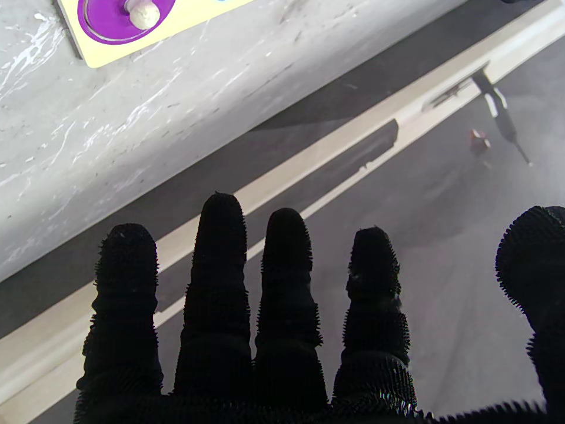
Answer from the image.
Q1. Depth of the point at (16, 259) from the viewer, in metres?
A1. roughly 0.356 m

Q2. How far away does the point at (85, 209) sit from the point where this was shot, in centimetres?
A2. roughly 36.5 cm

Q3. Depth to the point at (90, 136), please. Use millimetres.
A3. roughly 237 mm

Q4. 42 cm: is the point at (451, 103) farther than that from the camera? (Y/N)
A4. Y

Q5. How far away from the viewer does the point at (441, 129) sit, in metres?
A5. roughly 0.677 m

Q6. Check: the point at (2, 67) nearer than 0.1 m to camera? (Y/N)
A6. N

